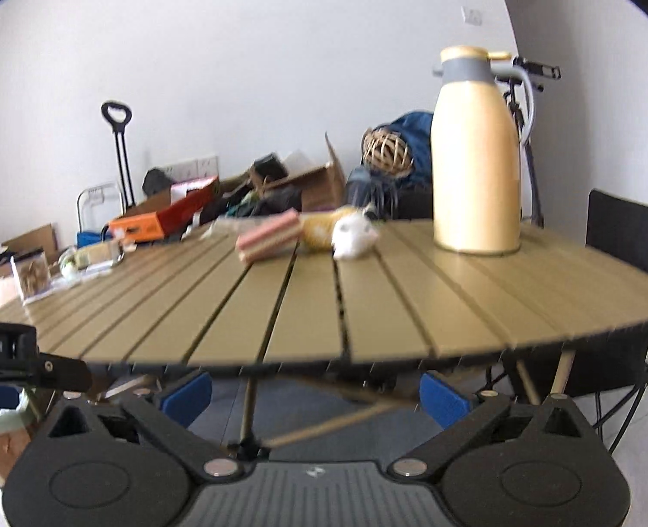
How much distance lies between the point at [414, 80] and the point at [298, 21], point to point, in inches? 21.3
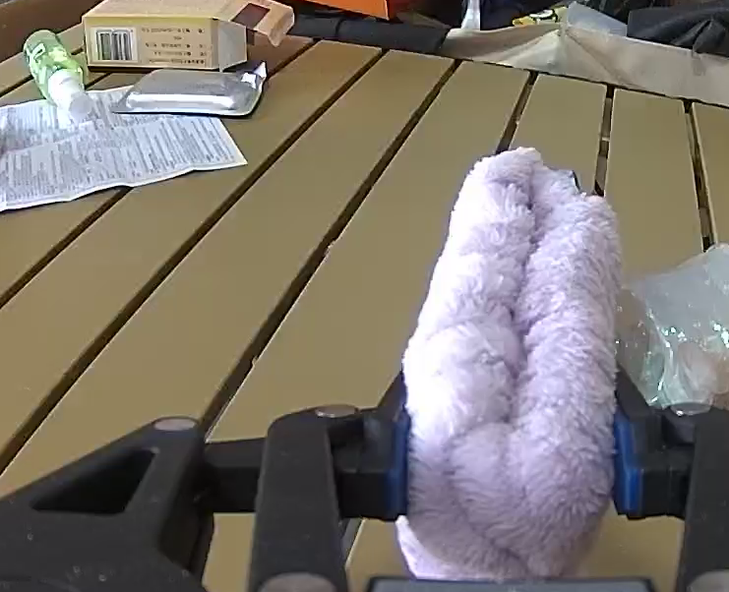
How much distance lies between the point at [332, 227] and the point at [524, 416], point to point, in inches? 9.9
